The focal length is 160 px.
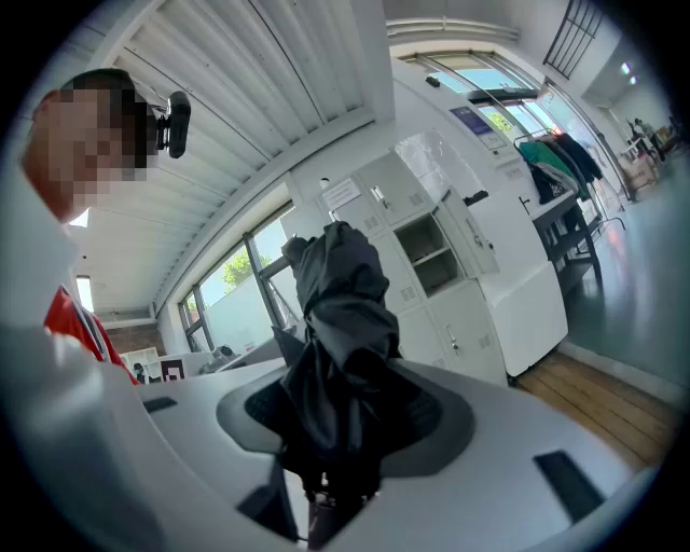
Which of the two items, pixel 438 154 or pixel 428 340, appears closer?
pixel 428 340

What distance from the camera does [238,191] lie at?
164.7 cm

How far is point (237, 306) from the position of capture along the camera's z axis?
2.03m

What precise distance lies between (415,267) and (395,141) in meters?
1.30

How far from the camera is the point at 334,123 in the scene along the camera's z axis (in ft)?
4.58

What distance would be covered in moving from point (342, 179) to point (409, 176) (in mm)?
415

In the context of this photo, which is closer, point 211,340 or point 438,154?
point 438,154

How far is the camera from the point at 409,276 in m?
0.84

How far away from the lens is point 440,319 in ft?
2.56

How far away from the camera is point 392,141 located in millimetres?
1343

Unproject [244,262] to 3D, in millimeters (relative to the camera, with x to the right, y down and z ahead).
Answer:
(-1419, -175, 2049)

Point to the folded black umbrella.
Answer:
[340, 302]

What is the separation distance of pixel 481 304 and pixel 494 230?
451 millimetres

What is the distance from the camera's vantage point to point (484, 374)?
2.253ft

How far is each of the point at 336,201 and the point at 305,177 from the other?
906 millimetres

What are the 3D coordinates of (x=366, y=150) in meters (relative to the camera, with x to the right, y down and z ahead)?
(0.201, -1.263, 1.404)

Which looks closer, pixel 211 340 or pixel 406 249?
pixel 406 249

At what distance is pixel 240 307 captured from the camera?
201.0 cm
